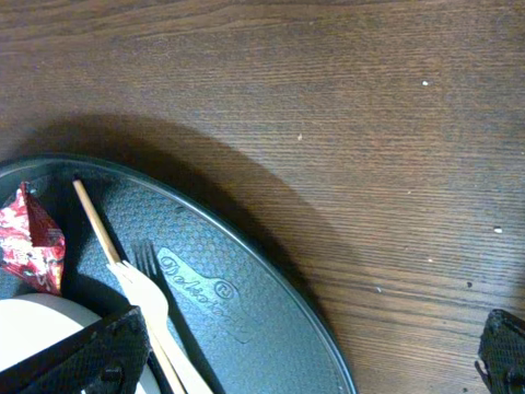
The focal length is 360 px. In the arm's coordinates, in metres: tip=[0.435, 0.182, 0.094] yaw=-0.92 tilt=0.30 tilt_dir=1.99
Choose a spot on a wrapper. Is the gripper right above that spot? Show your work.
Wrapper: at (27, 235)
Spot straight below the gripper: (371, 197)
Error right in the image: about -0.241 m
Error up in the image: about -0.051 m
Image right, in the arm's axes = (cos(yaw), sin(yaw)) = (cos(-0.92), sin(-0.92)) = (0.606, -0.796)
Image up, in the arm's axes = (-sin(yaw), cos(yaw)) = (0.796, 0.606)
Move = error right * image right + error up * image up = -0.241 * (0.606, -0.796) + (-0.051) * (0.796, 0.606) = (-0.187, 0.161) m
Target = tip + move = (0.435, 0.182) + (-0.187, 0.161) = (0.248, 0.343) m
Distance to move = sqrt((-0.187)^2 + 0.161^2) = 0.247 m
Lined up (within 0.02 m)? 0.247 >= 0.02, so no
